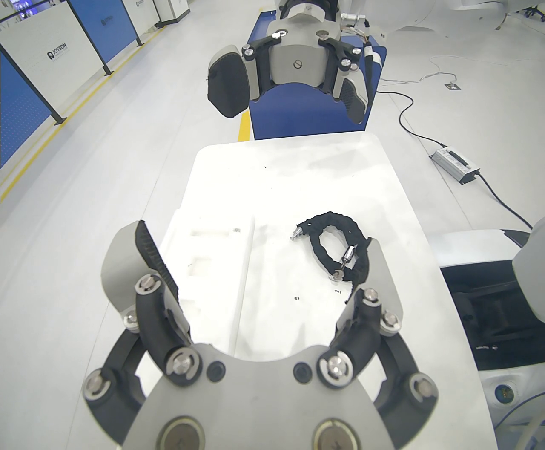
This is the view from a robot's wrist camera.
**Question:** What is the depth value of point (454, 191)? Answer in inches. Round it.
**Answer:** Around 48 in

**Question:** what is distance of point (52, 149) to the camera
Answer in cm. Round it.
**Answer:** Around 218 cm

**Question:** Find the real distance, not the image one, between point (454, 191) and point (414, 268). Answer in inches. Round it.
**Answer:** Around 50 in

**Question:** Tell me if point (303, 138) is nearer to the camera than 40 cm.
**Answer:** No

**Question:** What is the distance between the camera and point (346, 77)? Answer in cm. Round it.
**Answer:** Around 17 cm

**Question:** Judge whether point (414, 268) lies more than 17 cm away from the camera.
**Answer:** Yes

